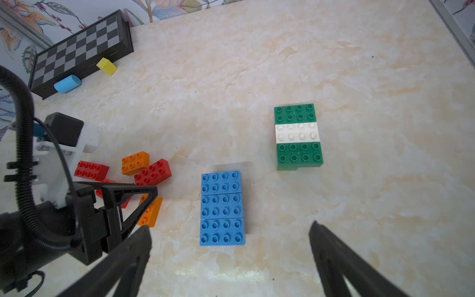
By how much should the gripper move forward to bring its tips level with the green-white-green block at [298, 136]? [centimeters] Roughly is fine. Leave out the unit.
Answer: 18
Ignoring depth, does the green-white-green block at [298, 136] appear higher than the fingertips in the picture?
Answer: yes
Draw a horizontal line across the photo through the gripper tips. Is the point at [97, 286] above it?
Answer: no
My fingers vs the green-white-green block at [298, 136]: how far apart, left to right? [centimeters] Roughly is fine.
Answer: right 10
